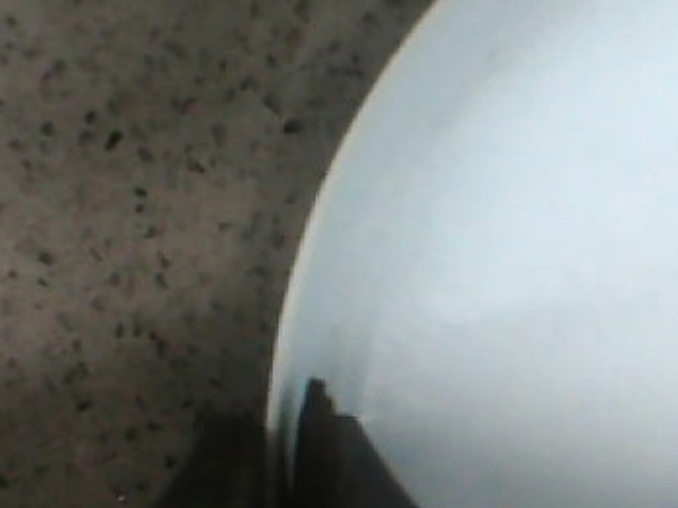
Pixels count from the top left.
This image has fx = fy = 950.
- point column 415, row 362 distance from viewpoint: 14.0cm.
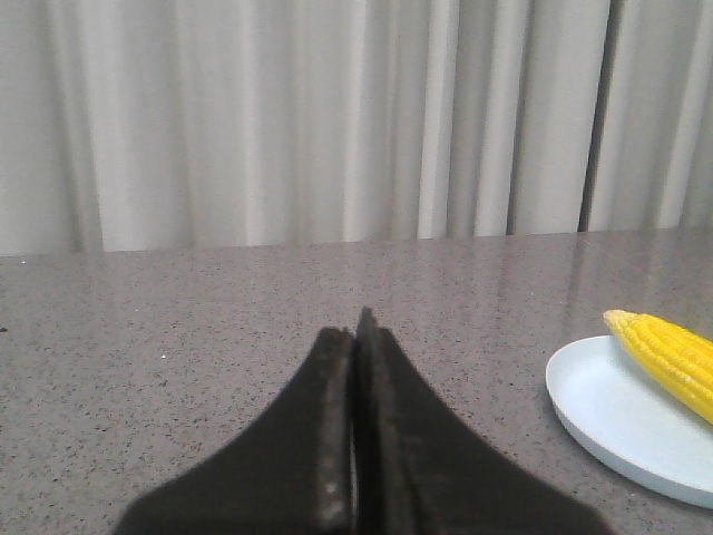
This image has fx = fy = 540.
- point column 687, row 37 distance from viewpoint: 77.2cm.
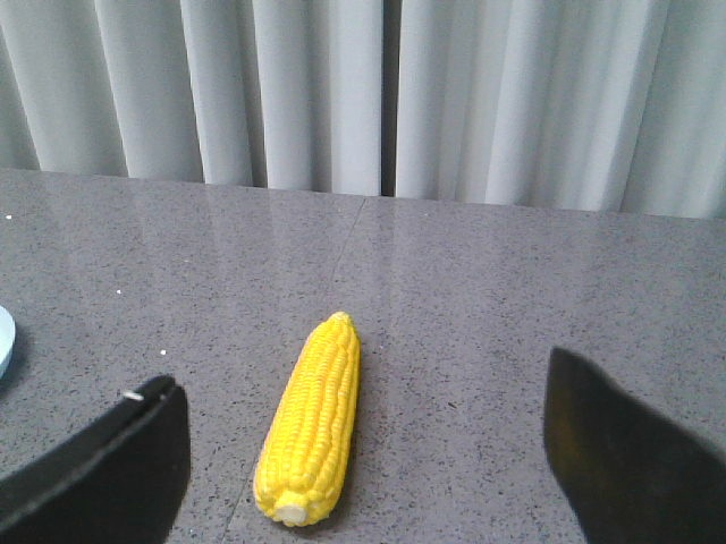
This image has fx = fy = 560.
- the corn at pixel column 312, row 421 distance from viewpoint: 32.6cm.
